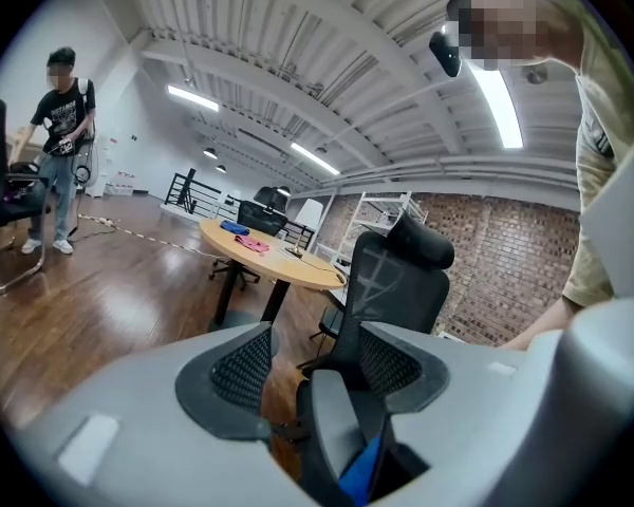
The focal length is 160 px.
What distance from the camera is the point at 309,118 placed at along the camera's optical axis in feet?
7.122

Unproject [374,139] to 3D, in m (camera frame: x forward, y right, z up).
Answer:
(2.557, 1.110, 2.172)

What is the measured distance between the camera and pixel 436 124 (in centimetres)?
127.2

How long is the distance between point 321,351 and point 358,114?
334.0cm

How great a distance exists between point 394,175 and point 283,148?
3068 mm

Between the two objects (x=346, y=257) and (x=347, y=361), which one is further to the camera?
(x=346, y=257)

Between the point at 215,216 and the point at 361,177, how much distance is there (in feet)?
12.473

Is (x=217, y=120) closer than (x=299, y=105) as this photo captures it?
No

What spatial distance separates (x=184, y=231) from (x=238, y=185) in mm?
3010

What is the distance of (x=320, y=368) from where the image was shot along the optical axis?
447 mm

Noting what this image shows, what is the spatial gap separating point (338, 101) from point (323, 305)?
3.266 metres

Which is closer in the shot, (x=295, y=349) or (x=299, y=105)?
(x=295, y=349)

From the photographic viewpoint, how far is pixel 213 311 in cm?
118.2

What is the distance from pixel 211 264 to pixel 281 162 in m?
4.465

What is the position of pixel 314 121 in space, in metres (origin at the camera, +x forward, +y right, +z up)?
(2.217, -0.040, 2.221)

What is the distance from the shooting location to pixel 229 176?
464.4cm

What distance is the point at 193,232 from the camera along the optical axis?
8.993ft

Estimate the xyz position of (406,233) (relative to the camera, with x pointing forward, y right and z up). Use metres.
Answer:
(0.496, 0.301, 0.065)

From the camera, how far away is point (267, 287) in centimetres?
211.8

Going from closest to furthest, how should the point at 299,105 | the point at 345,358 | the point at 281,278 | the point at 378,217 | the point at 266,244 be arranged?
the point at 345,358 → the point at 281,278 → the point at 266,244 → the point at 299,105 → the point at 378,217

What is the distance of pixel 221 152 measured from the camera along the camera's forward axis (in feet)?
14.078

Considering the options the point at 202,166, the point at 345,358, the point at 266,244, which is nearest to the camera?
the point at 345,358

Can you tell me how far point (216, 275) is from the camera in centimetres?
174.6
